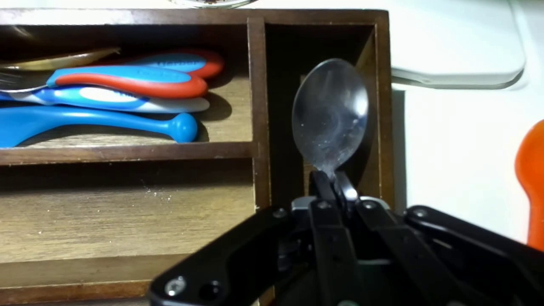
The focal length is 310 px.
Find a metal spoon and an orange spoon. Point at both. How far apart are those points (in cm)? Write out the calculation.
Metal spoon: at (331, 98), depth ≈ 17.0 cm
Orange spoon: at (529, 158), depth ≈ 22.6 cm
Offset in the image plane ≈ 15.7 cm
Depth offset = 22.6 − 17.0 = 5.6 cm
Straight-line distance = √(offset in the image plane² + depth offset²) = √(15.7² + 5.6²) = 16.7 cm
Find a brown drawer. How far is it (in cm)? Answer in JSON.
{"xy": [120, 196], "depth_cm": 20.3}
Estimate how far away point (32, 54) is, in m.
0.189
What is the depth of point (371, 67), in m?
0.178
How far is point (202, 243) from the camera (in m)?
0.206
